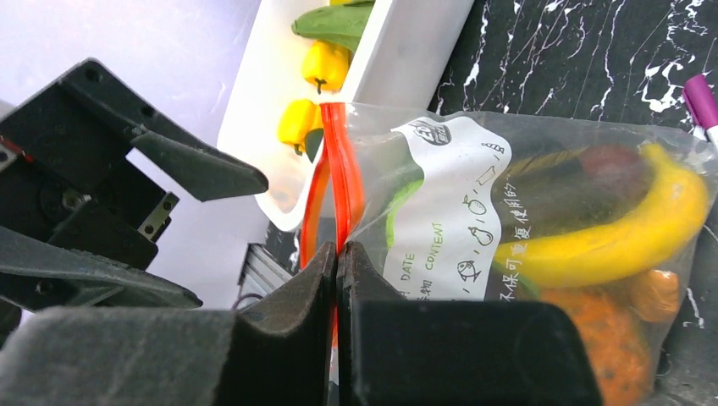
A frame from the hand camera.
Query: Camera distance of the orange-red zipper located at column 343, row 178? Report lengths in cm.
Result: about 14.3 cm
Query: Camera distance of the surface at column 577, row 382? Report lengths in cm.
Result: about 2.9 cm
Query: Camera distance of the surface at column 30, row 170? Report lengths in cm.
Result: about 18.8 cm
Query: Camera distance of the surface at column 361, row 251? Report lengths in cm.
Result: about 13.1 cm
